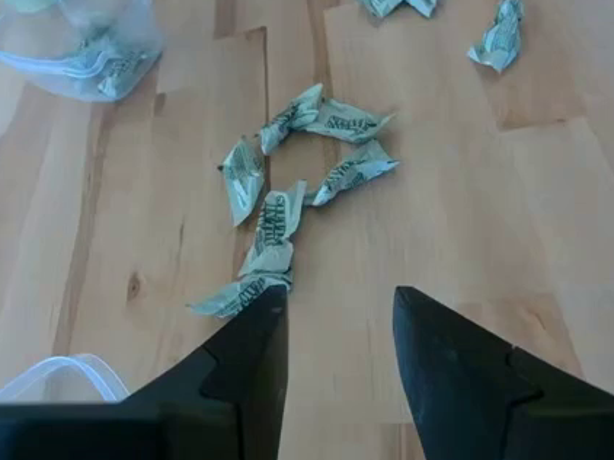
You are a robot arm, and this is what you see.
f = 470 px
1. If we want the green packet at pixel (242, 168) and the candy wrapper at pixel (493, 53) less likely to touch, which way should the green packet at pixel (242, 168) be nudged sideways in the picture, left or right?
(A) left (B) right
A
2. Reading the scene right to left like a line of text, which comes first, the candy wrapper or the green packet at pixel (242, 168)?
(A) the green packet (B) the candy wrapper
B
